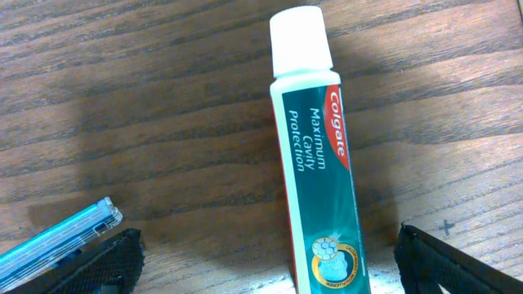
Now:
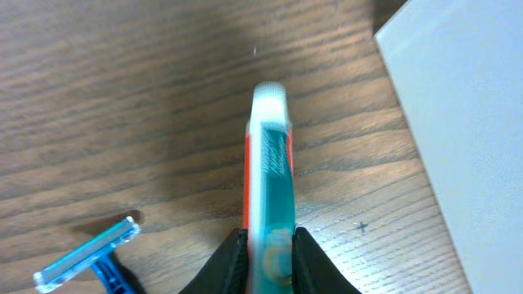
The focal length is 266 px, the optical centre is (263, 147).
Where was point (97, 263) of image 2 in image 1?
[62, 261]
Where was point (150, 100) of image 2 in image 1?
[138, 23]
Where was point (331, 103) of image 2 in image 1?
[417, 38]
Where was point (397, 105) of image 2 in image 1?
[521, 46]
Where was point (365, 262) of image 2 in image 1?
hidden
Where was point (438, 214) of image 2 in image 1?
out of view
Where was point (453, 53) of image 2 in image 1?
out of view
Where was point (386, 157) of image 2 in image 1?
[495, 126]
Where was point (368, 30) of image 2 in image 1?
out of view
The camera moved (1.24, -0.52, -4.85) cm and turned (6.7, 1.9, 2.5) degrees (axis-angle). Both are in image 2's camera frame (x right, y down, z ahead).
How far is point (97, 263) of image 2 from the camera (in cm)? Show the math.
Same point in image 1: (62, 261)
Lens distortion: small
Without the rotation = (62, 261) rotated by (-6.7, -1.9, -2.5) degrees = (41, 314)
Parallax in x = 41 - 97 = -56 px
Pixels from centre = 41 - 263 = -222 px
Depth = (focal length * move right - pixels from centre * move ahead) / parallax = (266 * 1.24 - (-222) * (-4.85)) / (-56) = (329.84 - 1076.7) / (-56) = -746.86 / (-56) = 13.3 cm
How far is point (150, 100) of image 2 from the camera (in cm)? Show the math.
Same point in image 1: (138, 23)
Lens distortion: small
Without the rotation = (138, 23) rotated by (-6.7, -1.9, -2.5) degrees = (128, 63)
Parallax in y = 63 - 100 = -37 px
Pixels from centre = 63 - 147 = -84 px
Depth = (focal length * move down - pixels from centre * move ahead) / parallax = (266 * (-0.52) - (-84) * (-4.85)) / (-37) = (-138.32 - 407.4) / (-37) = -545.72 / (-37) = 14.7 cm
